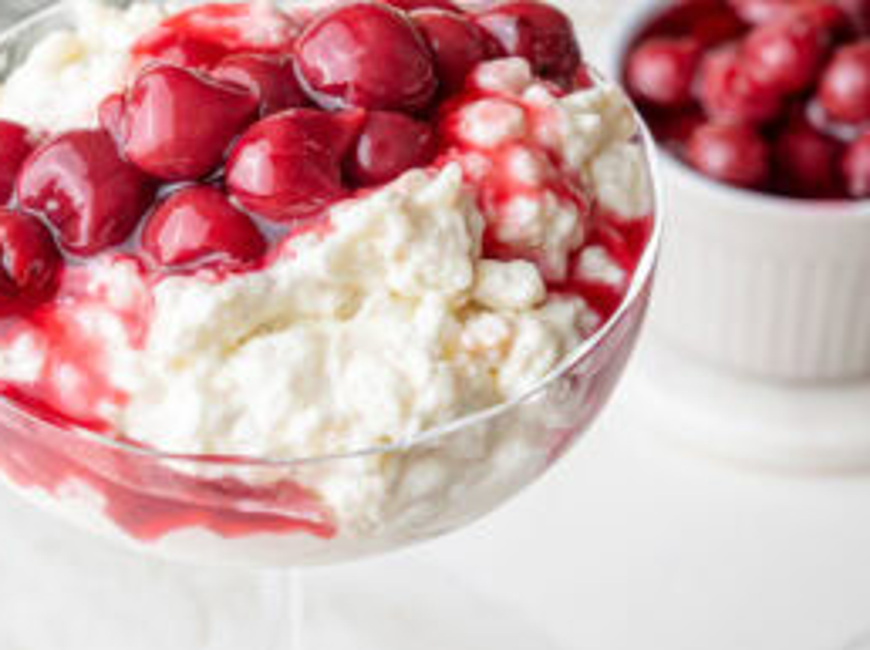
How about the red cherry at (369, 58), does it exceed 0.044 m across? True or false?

False.

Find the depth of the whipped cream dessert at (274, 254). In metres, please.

About 0.410 m.

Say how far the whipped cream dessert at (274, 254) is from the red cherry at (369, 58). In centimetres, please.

About 3.3 cm.

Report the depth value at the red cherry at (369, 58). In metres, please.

About 0.423 m.

